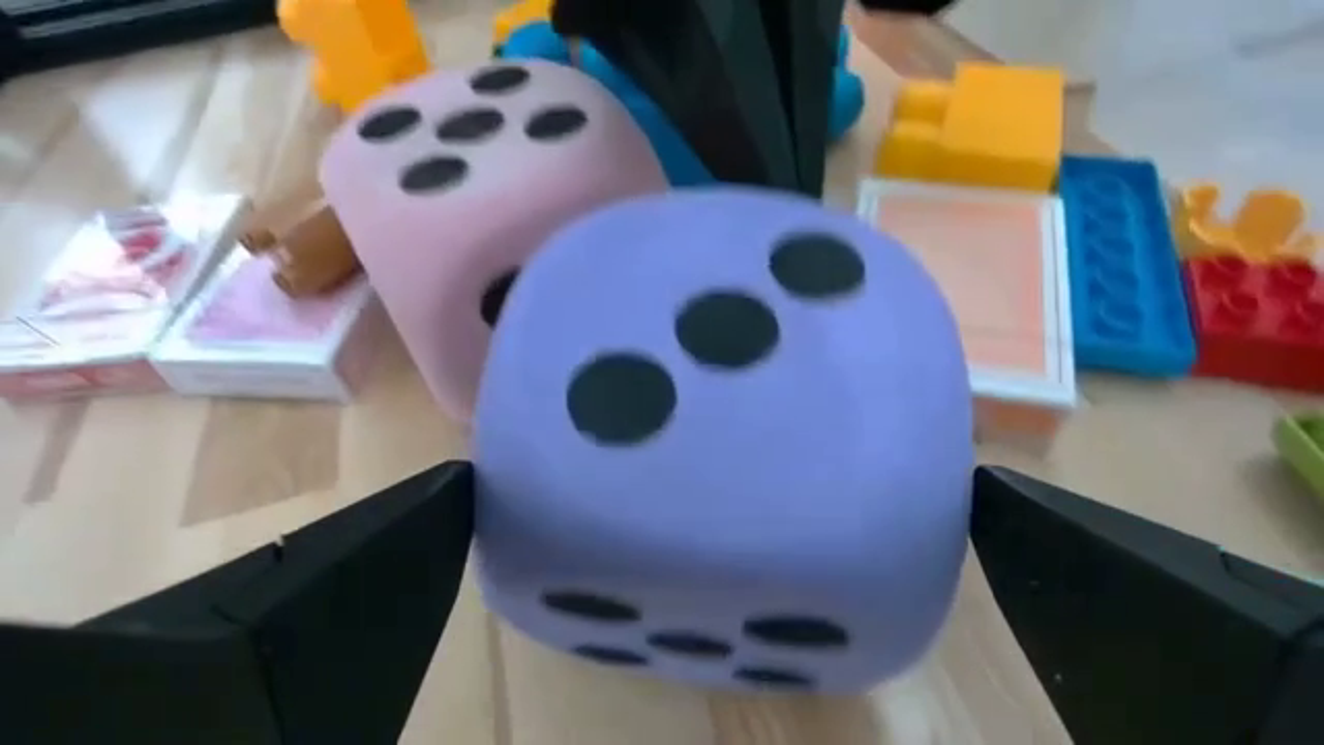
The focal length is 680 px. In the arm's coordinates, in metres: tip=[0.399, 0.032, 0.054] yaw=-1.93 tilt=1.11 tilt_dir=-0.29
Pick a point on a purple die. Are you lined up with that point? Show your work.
Purple die: pixel (725, 425)
Going straight down, the gripper lands at: (728, 489)
Offset right in the image ~ 0.001 m
Offset up in the image ~ 0.000 m
Image right, in the arm's axes = (cos(yaw), sin(yaw)) = (cos(-1.93), sin(-1.93)) = (-0.352, -0.936)
Image up, in the arm's axes = (-sin(yaw), cos(yaw)) = (0.936, -0.352)
Move = offset right * image right + offset up * image up = 0.001 * (-0.352, -0.936) + 0.000 * (0.936, -0.352) = (0.000, -0.001) m
New position = tip + move = (0.399, 0.032) + (0.000, -0.001) = (0.399, 0.031) m
Length of the move = sqrt(0.000**2 + (-0.001)**2) = 0.001 m
Lined up (within 0.02 m)? 0.001 < 0.02, so yes
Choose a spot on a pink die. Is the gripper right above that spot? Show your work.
Pink die: pixel (489, 152)
Going straight down, the gripper lands at: (728, 489)
Offset right in the image ~ -0.052 m
Offset up in the image ~ 0.090 m
Image right, in the arm's axes = (cos(yaw), sin(yaw)) = (cos(-1.93), sin(-1.93)) = (-0.352, -0.936)
Image up, in the arm's axes = (-sin(yaw), cos(yaw)) = (0.936, -0.352)
Move = offset right * image right + offset up * image up = -0.052 * (-0.352, -0.936) + 0.090 * (0.936, -0.352) = (0.103, 0.017) m
New position = tip + move = (0.399, 0.032) + (0.103, 0.017) = (0.502, 0.049) m
Length of the move = sqrt(0.103**2 + 0.017**2) = 0.104 m
Lined up (within 0.02 m)? 0.104 >= 0.02, so no
